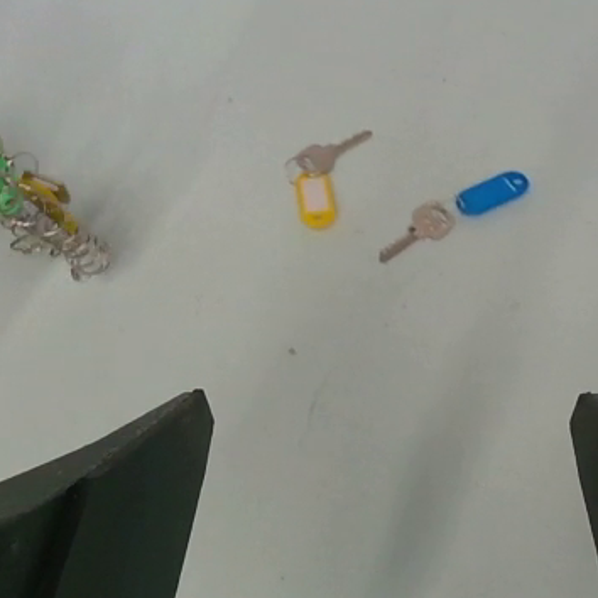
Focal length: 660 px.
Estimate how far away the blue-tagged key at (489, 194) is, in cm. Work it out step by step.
True size ≈ 4.7 cm
Edge pixels: (458, 209), (526, 178)
Size in the image = √((526 − 458)² + (209 − 178)²) = 75 px
Distance from the camera = focal length × true size ÷ size in the image = 660 × 4.7 ÷ 75 = 41.4 cm
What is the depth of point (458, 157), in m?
0.431
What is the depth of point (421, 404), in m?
0.373
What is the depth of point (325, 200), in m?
0.419
